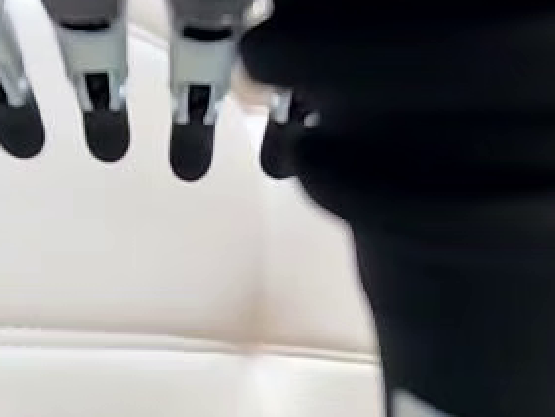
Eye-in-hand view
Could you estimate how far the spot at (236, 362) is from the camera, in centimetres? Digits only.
35.6
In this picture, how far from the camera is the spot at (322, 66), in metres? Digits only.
0.057
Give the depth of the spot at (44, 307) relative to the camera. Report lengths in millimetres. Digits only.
266
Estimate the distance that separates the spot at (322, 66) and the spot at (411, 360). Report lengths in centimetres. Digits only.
3.1
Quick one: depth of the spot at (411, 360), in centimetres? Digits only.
6.4
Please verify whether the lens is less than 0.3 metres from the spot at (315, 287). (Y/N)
N
